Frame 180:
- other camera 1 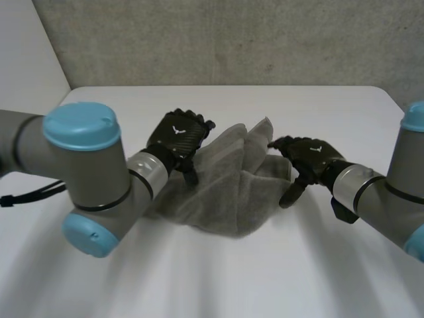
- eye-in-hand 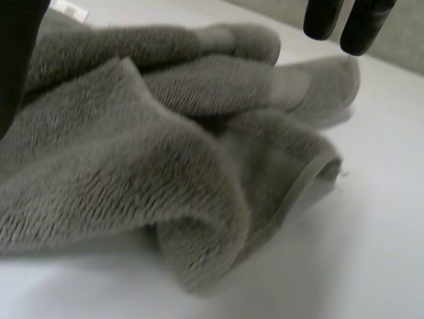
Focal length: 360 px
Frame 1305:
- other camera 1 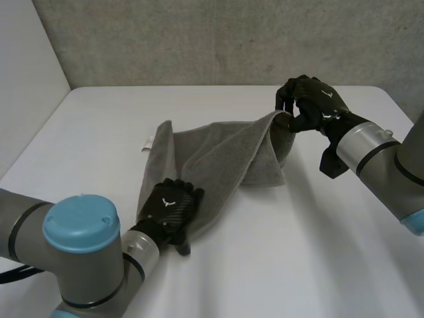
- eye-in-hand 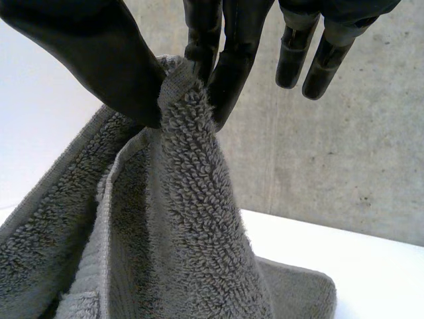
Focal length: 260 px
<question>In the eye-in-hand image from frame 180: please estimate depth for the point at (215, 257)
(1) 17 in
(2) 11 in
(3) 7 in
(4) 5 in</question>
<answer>3</answer>
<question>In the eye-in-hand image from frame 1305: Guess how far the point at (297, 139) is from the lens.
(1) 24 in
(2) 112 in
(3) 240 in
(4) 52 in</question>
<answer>1</answer>
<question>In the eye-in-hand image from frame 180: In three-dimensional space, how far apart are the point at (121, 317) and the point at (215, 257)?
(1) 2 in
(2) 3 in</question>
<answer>1</answer>
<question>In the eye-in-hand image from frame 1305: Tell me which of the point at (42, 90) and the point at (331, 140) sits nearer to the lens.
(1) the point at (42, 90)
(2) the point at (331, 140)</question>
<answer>2</answer>
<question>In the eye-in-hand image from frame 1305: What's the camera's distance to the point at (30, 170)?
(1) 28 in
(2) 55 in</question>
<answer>1</answer>
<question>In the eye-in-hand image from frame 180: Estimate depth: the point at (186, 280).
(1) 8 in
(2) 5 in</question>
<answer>1</answer>
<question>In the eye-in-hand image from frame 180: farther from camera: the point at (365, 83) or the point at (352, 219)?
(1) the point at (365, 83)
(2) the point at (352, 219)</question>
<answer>1</answer>
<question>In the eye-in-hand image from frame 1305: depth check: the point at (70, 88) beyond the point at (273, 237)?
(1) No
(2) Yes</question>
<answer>2</answer>
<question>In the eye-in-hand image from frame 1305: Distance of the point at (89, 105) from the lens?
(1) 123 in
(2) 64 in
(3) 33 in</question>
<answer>3</answer>
